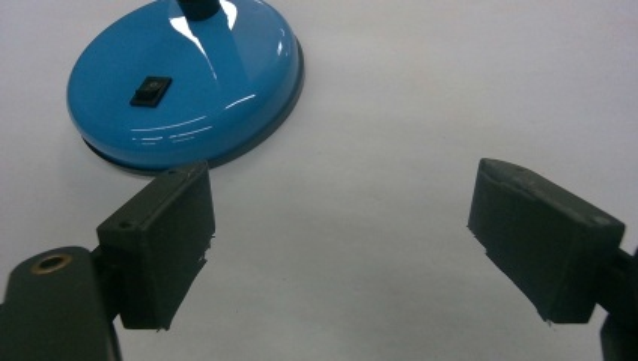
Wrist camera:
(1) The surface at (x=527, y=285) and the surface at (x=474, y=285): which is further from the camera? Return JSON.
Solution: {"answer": "surface at (x=474, y=285)"}
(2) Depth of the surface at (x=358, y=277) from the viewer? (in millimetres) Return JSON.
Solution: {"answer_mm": 139}
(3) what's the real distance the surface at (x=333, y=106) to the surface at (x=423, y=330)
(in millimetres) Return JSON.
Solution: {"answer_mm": 125}
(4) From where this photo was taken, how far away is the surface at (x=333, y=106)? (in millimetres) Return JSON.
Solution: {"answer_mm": 192}
